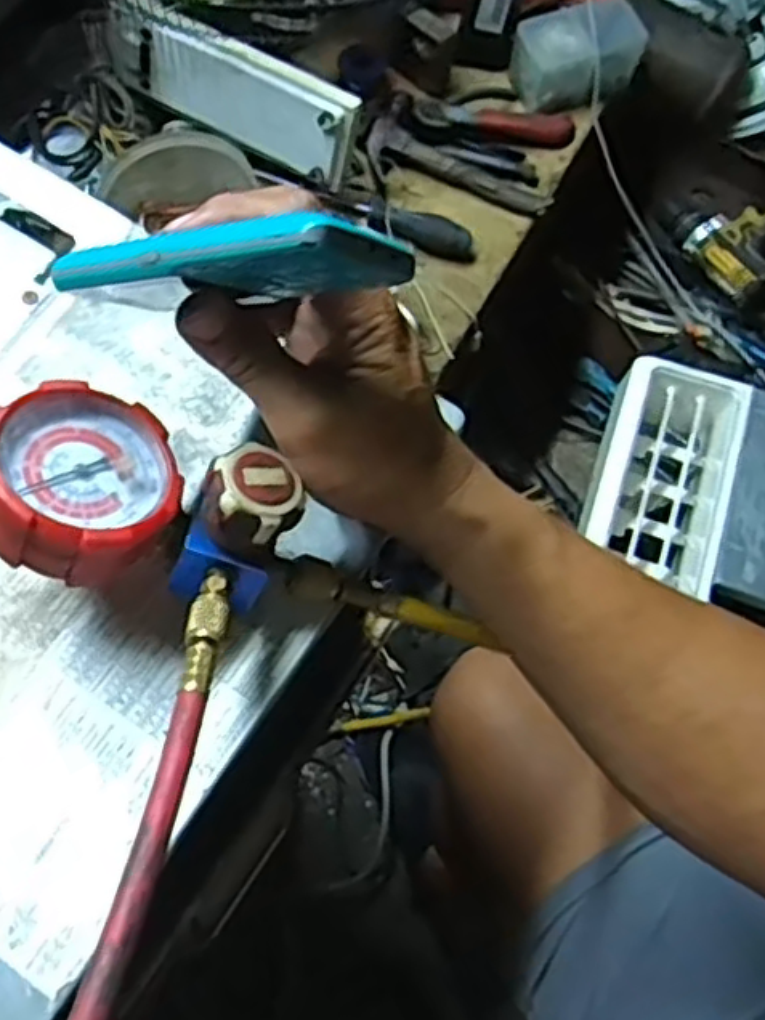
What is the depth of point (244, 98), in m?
0.926
